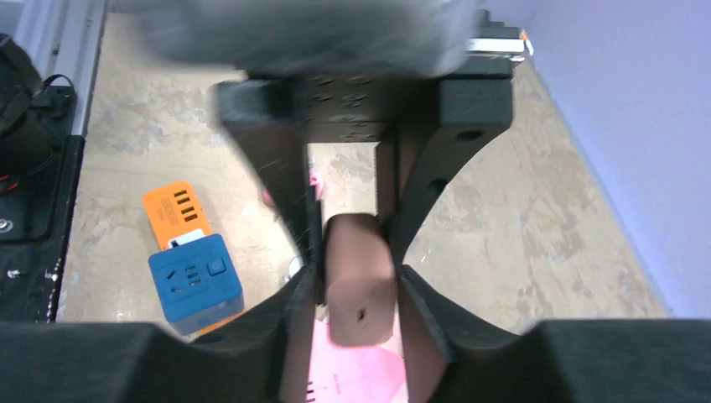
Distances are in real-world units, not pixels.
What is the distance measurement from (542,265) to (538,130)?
0.798 ft

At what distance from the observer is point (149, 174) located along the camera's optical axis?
0.418 metres

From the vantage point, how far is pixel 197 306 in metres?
0.281

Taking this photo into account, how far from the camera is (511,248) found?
18.82 inches

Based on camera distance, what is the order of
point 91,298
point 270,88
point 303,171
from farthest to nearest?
point 91,298, point 303,171, point 270,88

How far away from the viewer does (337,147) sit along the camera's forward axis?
493 mm

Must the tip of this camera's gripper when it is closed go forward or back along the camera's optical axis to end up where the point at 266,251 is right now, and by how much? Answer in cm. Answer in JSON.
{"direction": "forward", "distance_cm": 25.6}

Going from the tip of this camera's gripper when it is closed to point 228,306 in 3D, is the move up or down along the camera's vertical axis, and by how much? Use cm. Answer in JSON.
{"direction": "down", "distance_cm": 5.7}

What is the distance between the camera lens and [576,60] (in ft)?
2.053

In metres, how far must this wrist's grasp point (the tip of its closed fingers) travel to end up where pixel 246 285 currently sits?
0.270

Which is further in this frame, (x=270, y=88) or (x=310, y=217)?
(x=310, y=217)

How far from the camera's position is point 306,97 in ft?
0.347

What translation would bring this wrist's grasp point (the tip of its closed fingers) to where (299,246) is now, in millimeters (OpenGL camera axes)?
(-24, 10, 0)

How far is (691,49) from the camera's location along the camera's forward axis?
1.527 ft

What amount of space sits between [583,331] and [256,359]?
4.7 centimetres

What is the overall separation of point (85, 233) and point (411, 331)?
15.89 inches

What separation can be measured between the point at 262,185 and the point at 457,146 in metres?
0.064

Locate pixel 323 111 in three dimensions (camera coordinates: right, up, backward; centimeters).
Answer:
(-1.3, 3.1, -12.0)

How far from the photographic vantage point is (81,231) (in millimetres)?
372

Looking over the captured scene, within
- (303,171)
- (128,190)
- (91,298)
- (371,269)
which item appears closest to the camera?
(303,171)

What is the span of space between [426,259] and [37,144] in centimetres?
43.6

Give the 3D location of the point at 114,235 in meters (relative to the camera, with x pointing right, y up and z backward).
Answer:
(-0.260, -0.030, -0.378)

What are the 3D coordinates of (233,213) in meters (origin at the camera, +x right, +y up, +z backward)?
(-0.148, -0.008, -0.418)

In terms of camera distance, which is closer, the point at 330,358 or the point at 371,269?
the point at 371,269

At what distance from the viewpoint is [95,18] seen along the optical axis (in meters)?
0.502

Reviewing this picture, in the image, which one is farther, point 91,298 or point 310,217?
point 91,298

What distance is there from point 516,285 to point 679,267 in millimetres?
249
